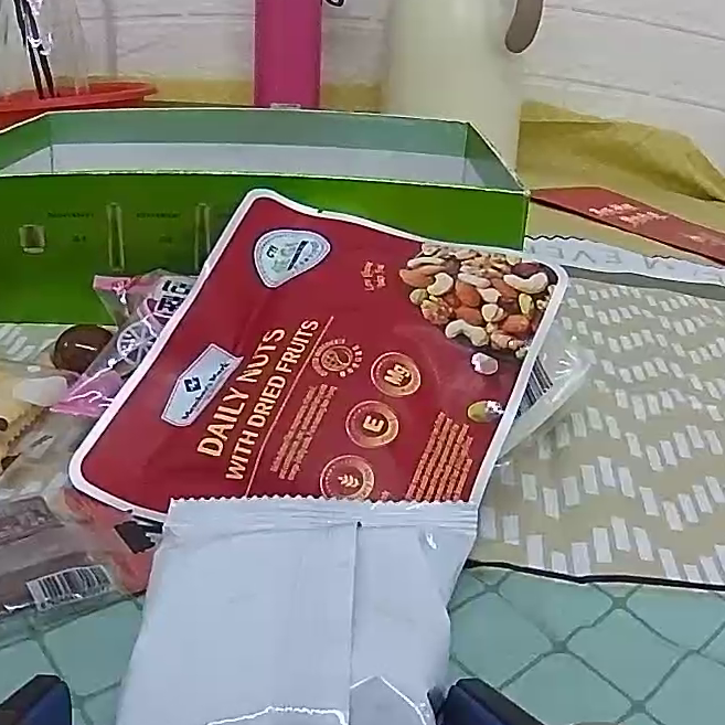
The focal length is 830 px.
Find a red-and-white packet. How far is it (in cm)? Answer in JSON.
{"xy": [340, 358], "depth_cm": 23.6}
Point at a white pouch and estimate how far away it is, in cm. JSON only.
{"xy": [290, 652], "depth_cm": 13.9}
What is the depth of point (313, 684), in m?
0.133
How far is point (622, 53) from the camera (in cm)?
68.3
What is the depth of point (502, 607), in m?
0.201
